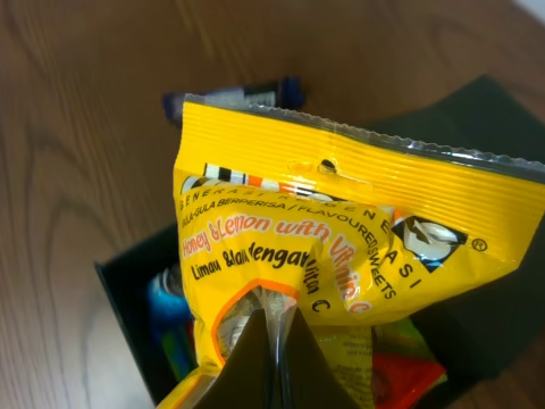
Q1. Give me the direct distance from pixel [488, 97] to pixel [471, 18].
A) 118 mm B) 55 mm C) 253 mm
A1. A) 118 mm

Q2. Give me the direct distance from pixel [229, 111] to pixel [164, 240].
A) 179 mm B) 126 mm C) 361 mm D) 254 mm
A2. A) 179 mm

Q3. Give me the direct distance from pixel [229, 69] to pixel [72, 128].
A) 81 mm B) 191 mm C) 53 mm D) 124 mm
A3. B) 191 mm

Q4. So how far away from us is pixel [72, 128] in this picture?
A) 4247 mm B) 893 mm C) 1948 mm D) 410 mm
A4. D) 410 mm

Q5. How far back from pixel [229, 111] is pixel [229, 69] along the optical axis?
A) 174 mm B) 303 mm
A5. B) 303 mm

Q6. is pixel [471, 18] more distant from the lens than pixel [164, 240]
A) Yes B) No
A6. A) Yes

